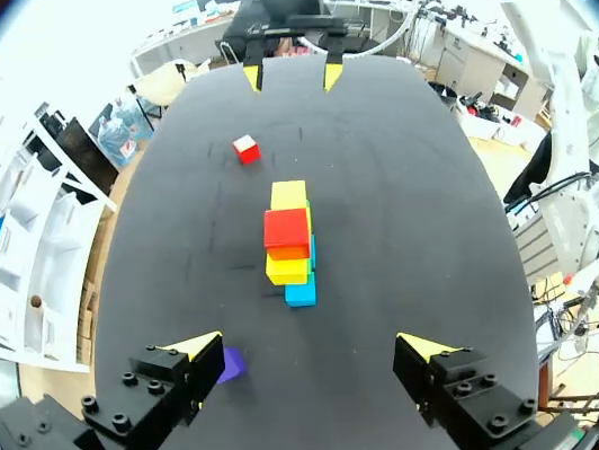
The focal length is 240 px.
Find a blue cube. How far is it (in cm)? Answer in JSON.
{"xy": [298, 294], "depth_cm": 23.7}
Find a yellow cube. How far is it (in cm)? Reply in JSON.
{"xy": [288, 193], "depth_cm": 21.4}
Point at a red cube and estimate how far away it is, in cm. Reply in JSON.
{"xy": [286, 225], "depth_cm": 17.0}
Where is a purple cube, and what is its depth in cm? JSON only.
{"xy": [235, 365], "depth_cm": 21.1}
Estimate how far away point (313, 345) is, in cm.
24.4
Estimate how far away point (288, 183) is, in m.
0.218
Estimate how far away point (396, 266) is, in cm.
27.4
